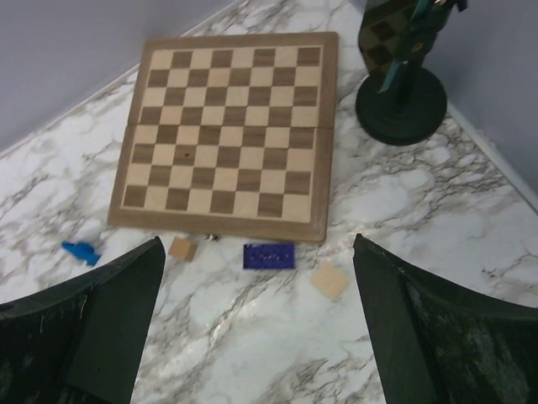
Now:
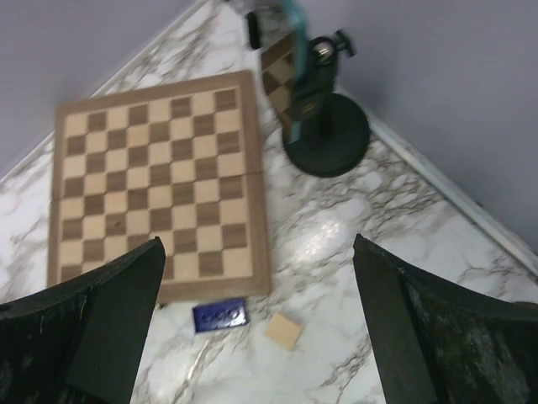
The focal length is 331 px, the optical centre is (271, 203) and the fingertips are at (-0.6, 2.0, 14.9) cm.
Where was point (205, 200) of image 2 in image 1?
[274, 146]
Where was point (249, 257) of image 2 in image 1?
[308, 204]
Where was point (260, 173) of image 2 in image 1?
[331, 129]
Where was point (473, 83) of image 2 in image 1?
out of view
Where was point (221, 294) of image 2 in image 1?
[275, 235]
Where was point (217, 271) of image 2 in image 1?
[275, 213]
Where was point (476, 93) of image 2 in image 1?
out of view
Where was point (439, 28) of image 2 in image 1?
out of view
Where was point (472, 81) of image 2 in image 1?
out of view
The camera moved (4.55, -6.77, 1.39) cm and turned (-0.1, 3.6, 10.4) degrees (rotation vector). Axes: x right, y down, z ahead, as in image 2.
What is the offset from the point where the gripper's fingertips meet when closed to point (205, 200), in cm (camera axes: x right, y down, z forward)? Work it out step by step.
In image 1: (274, 146)
Lens distortion: small
Corrected for the turn = (274, 146) rotated by (0.1, -3.6, -10.4) degrees = (243, 148)
Shift in y = 148 − 200 = -52 px
Pixels from centre = 148 − 203 = -55 px
Depth = (focal length × move down − pixels from centre × move ahead) / shift = (331 × (-6.77) − (-55) × 1.39) / (-52) = (-2240.87 − (-76.45)) / (-52) = -2164.42 / (-52) = 41.6 cm
Right of the camera = (x − centre x) × depth / focal length = (205 − 271) × 41.6 / 331 = -8.3 cm
Down from the camera = (y − centre y) × depth / focal length = (200 − 203) × 41.6 / 331 = -0.4 cm
From the fingertips = (right, down, depth) − fingertips = (-8.3, -0.4, 41.6) − (-0.6, 2.0, 14.9) = (-7.7, -2.4, 26.7) cm
If I closed now, would that point be between the fingertips? no
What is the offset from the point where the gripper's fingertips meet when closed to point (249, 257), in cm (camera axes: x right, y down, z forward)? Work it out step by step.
In image 1: (308, 204)
Lens distortion: small
Corrected for the turn = (308, 204) rotated by (0.1, -3.6, -10.4) degrees = (287, 199)
Shift in y = 199 − 257 = -58 px
Pixels from centre = 199 − 203 = -4 px
Depth = (focal length × move down − pixels from centre × move ahead) / shift = (331 × (-6.77) − (-4) × 1.39) / (-58) = (-2240.87 − (-5.56)) / (-58) = -2235.31 / (-58) = 38.5 cm
Right of the camera = (x − centre x) × depth / focal length = (249 − 271) × 38.5 / 331 = -2.6 cm
Down from the camera = (y − centre y) × depth / focal length = (257 − 203) × 38.5 / 331 = 6.3 cm
From the fingertips = (right, down, depth) − fingertips = (-2.6, 6.3, 38.5) − (-0.6, 2.0, 14.9) = (-2.0, 4.3, 23.6) cm
If I closed now, would that point be between the fingertips? no
